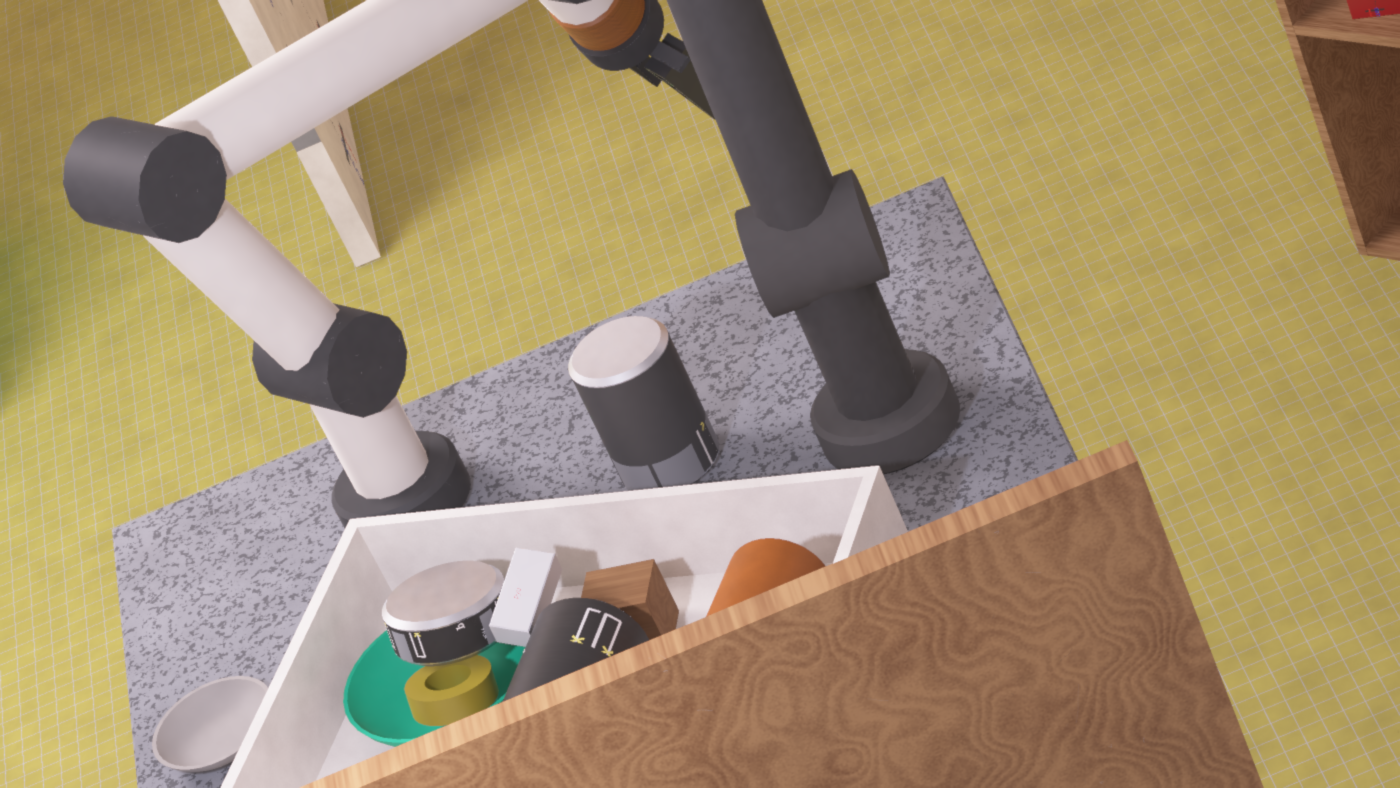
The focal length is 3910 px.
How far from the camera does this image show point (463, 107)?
16.792ft

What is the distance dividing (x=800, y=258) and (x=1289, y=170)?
188.3 centimetres

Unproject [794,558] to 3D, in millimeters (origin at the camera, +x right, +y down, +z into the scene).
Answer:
(60, 105, 2500)

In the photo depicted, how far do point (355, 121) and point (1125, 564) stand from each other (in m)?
3.240

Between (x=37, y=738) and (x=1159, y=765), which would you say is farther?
(x=37, y=738)

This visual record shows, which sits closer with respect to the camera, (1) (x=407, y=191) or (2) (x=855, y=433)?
(2) (x=855, y=433)

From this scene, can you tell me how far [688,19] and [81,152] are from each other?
1.381 ft

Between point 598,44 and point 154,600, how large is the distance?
0.520m

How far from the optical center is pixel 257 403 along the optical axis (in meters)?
4.742

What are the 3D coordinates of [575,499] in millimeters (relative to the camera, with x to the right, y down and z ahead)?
(-84, 71, 2637)

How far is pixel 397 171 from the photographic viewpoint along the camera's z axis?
5.052 meters

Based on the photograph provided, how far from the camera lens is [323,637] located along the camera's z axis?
2.649 m

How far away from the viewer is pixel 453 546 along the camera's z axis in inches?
105.96

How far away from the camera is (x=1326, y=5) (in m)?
4.011

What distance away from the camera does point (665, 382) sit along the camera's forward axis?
2.685 m

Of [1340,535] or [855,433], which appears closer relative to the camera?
[855,433]

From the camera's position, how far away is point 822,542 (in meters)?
2.593
